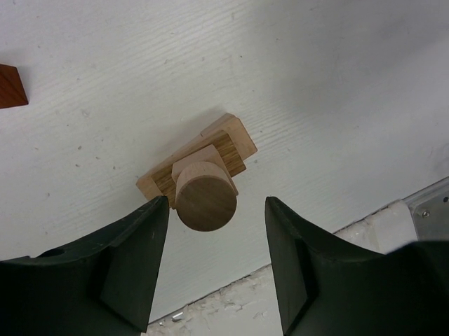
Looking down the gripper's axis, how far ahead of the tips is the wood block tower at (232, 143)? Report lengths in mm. 58
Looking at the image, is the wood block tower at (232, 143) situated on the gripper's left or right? right
